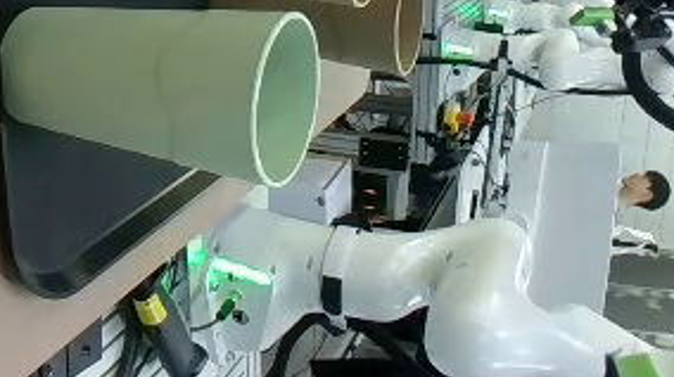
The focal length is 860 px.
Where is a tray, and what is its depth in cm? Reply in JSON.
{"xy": [79, 200], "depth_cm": 52.0}
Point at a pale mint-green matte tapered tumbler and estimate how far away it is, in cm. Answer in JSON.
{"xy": [212, 91], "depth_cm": 37.8}
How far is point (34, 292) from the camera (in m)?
0.458
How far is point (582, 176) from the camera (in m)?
2.607
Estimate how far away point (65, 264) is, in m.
0.509
